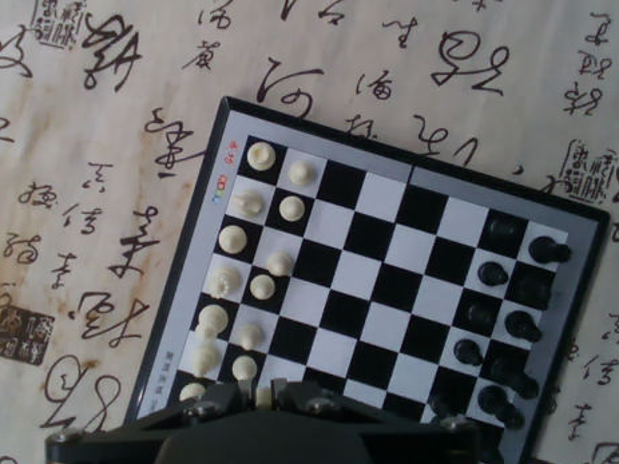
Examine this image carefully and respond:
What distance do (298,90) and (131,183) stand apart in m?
0.108

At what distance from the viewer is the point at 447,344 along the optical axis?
33.6 centimetres

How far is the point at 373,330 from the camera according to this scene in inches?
13.13

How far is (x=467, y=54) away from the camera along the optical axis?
1.121 feet

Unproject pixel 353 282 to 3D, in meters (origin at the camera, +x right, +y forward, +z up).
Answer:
(0.024, 0.332, -0.028)

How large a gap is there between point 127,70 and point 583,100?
0.833ft

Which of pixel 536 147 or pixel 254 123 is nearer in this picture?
pixel 254 123

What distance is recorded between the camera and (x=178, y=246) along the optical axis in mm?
328

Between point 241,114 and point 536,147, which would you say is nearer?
point 241,114

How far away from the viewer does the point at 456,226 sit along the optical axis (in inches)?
13.10

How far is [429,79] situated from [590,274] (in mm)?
138

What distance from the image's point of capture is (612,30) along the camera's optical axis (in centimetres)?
34.5

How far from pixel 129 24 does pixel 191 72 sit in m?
0.043

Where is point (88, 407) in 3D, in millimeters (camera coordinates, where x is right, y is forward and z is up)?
(-126, 341, -100)

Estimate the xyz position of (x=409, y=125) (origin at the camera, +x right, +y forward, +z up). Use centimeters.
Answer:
(5.6, 34.2, 6.0)

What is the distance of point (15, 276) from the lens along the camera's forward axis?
1.098ft

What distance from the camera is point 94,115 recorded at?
0.332 m

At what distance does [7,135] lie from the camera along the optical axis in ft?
1.080

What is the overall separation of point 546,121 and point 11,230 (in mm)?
306

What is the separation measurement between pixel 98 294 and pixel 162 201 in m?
0.065
